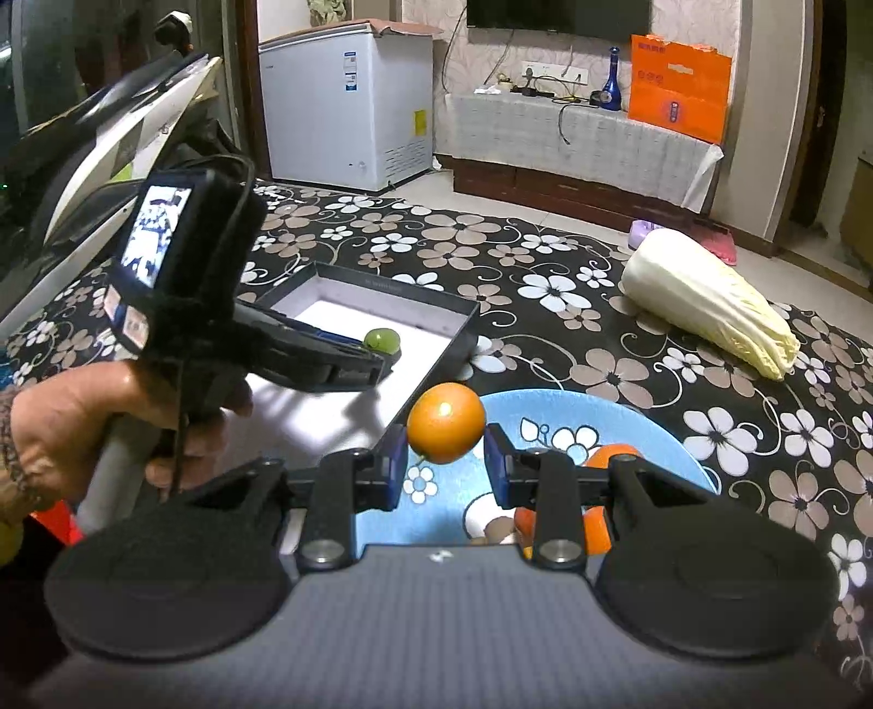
the blue flowered plate @ 447,503 vs the white chest freezer @ 350,89 nearer:
The blue flowered plate.
range to the small round orange fruit @ 447,422:
13.5 centimeters.
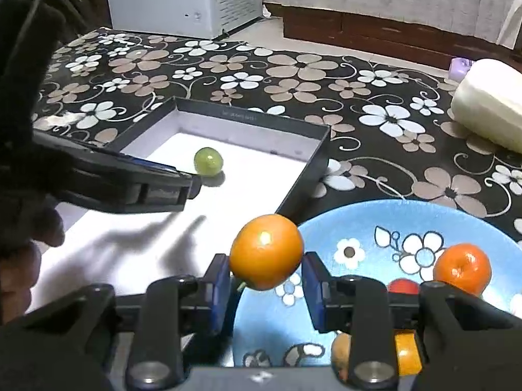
the small round orange fruit @ 267,250 vs the black flowered cloth @ 398,144 nearer:
The small round orange fruit.
